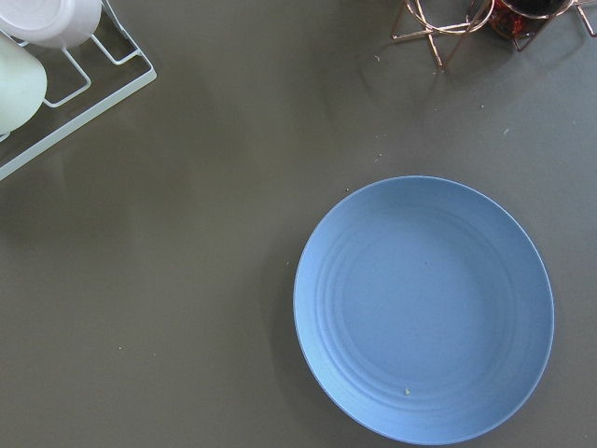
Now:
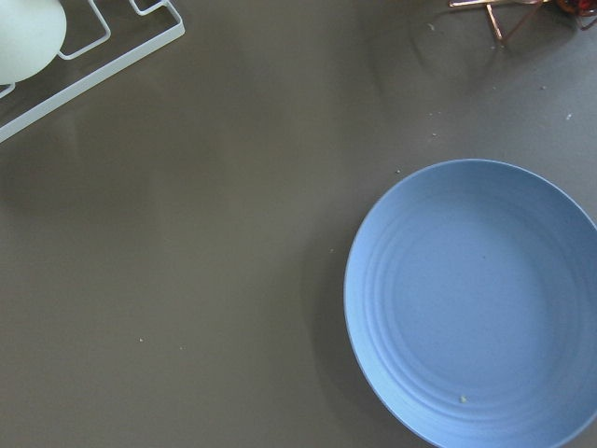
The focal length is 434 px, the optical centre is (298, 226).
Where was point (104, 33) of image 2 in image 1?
[85, 82]
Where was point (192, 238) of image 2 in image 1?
[165, 256]
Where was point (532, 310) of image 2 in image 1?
[471, 310]
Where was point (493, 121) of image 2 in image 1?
[435, 140]
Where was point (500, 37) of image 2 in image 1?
[440, 63]
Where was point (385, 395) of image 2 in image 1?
[333, 389]
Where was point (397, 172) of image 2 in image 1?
[347, 190]
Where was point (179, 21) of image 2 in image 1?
[151, 68]
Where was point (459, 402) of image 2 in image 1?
[403, 394]
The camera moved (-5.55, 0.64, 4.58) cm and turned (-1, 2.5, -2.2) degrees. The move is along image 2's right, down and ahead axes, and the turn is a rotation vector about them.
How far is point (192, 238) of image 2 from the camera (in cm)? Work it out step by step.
Match in image 1: (165, 256)
Lens distortion: small
Without the rotation = (165, 256) rotated by (1, -2.5, 2.2) degrees = (143, 243)
Shift in x = 143 - 192 = -49 px
Pixels from centre = 143 - 298 = -155 px
Depth = (focal length * move right - pixels from centre * move ahead) / shift = (434 * (-5.55) - (-155) * 4.58) / (-49) = (-2408.7 - (-709.9)) / (-49) = -1698.8 / (-49) = 34.7 cm
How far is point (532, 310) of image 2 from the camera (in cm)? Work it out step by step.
Match in image 1: (471, 310)
Lens distortion: small
Without the rotation = (471, 310) rotated by (1, -2.5, 2.2) degrees = (446, 307)
Shift in x = 446 - 532 = -86 px
Pixels from centre = 446 - 298 = 148 px
Depth = (focal length * move right - pixels from centre * move ahead) / shift = (434 * (-5.55) - 148 * 4.58) / (-86) = (-2408.7 - 677.84) / (-86) = -3086.54 / (-86) = 35.9 cm
